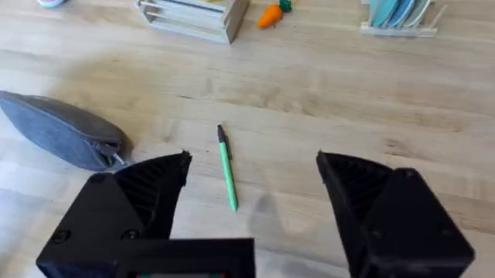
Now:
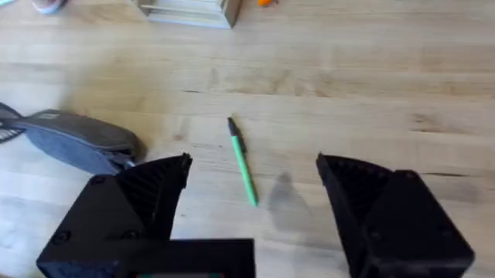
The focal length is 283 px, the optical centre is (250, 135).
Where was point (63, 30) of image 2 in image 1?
[63, 25]
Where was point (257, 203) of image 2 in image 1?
[237, 208]
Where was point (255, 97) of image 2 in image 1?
[246, 109]
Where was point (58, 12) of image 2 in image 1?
[59, 8]
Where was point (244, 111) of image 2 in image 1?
[233, 120]
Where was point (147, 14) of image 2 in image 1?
[151, 21]
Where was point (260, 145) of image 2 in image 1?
[246, 154]
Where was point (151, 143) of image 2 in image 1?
[138, 141]
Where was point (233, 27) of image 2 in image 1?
[231, 43]
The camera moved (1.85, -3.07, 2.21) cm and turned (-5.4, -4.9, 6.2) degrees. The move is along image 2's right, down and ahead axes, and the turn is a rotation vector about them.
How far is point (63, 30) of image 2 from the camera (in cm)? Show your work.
Same point in image 1: (63, 25)
Lens distortion: small
With the camera's turn undone = (63, 25) rotated by (5.4, 4.9, -6.2) degrees = (78, 20)
Parallax in x = 78 - 63 = 15 px
Pixels from centre = 78 - 250 = -172 px
Depth = (focal length * move right - pixels from centre * move ahead) / parallax = (283 * 1.85 - (-172) * 2.21) / 15 = (523.55 - (-380.12)) / 15 = 903.67 / 15 = 60.2 cm
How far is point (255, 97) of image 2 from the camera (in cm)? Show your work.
Same point in image 1: (246, 109)
Lens distortion: small
With the camera's turn undone = (246, 109) rotated by (5.4, 4.9, -6.2) degrees = (266, 81)
Parallax in y = 81 - 97 = -16 px
Pixels from centre = 81 - 135 = -54 px
Depth = (focal length * move down - pixels from centre * move ahead) / parallax = (283 * (-3.07) - (-54) * 2.21) / (-16) = (-868.81 - (-119.34)) / (-16) = -749.47 / (-16) = 46.8 cm
